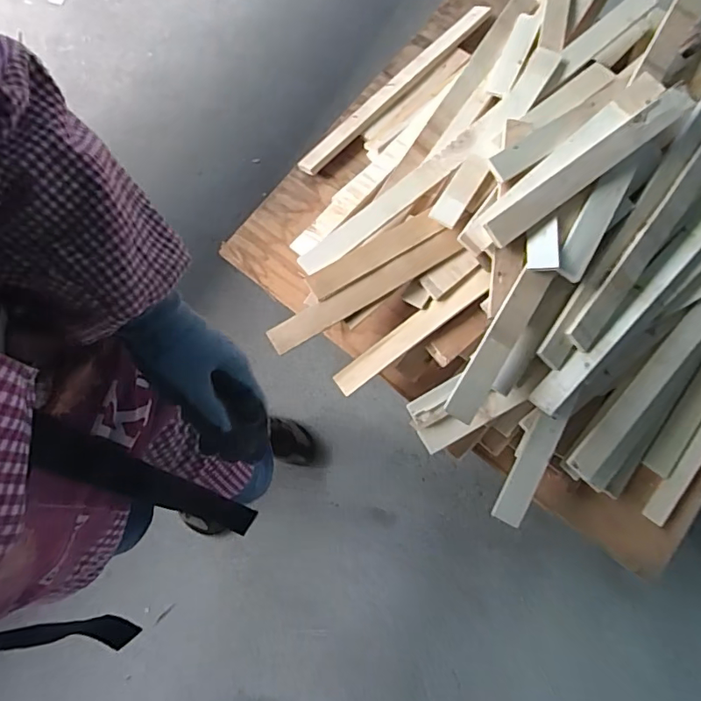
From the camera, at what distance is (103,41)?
4.411 feet

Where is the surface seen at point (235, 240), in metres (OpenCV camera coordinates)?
(-0.246, -0.235, 1.084)

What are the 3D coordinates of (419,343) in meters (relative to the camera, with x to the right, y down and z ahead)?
(0.128, -0.012, 0.944)

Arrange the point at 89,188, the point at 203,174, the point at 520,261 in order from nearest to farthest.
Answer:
the point at 89,188 < the point at 520,261 < the point at 203,174

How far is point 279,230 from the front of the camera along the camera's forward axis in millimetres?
1104

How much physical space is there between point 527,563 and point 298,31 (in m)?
1.466

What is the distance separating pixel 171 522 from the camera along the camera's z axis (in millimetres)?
1080

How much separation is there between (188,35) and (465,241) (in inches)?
40.64

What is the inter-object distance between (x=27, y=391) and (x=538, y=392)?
2.626ft

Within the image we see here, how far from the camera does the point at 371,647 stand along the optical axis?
40.20 inches

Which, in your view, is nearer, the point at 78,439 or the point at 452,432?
the point at 78,439

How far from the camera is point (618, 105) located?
0.905m

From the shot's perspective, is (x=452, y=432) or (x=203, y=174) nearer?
(x=452, y=432)

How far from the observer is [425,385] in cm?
99.6

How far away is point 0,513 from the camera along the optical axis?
22.7 centimetres

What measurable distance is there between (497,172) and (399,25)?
0.757 metres

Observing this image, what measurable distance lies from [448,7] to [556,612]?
1.378 m

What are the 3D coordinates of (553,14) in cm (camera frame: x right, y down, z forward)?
(43.4, -71.9, 108.4)

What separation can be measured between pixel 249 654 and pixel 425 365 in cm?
69.2

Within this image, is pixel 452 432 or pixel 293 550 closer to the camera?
pixel 452 432

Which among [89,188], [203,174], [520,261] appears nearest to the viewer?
[89,188]

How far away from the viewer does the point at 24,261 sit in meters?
0.270

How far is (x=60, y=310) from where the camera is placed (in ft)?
1.031
